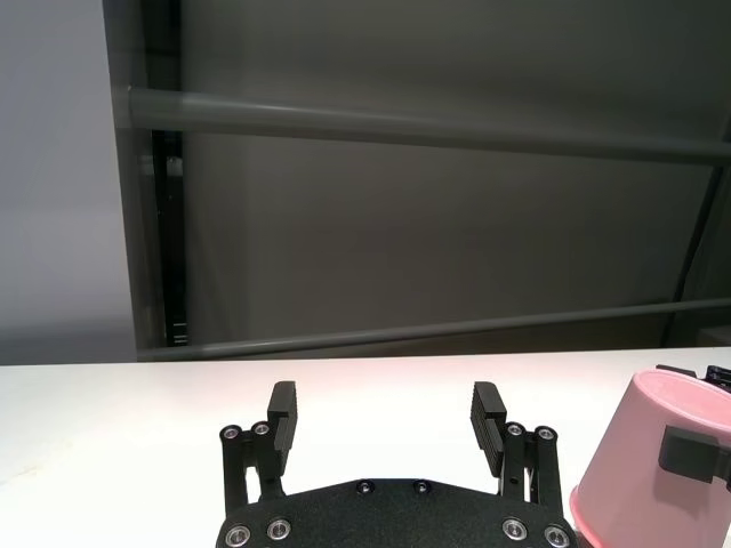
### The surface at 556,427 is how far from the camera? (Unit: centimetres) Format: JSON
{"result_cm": 39.0}

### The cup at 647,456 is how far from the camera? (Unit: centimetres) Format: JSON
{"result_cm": 20.8}

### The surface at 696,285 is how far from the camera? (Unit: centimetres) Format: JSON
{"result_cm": 129.4}

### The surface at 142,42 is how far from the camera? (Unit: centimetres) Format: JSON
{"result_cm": 70.3}

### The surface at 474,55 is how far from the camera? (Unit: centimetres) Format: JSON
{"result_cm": 86.1}

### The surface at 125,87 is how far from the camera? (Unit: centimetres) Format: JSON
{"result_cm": 48.3}

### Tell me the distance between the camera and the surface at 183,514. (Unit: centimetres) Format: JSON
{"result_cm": 27.6}

